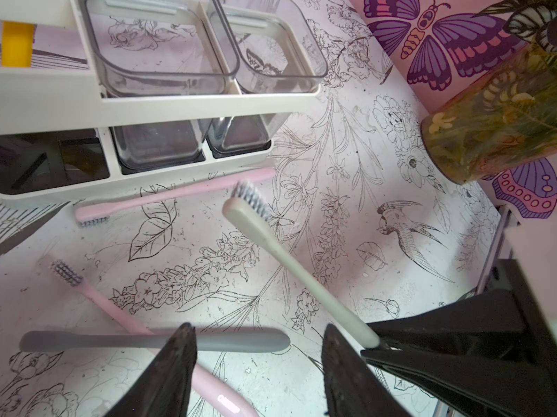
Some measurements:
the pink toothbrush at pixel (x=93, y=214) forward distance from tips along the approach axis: 89 mm
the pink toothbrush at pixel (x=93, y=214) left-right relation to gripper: Left
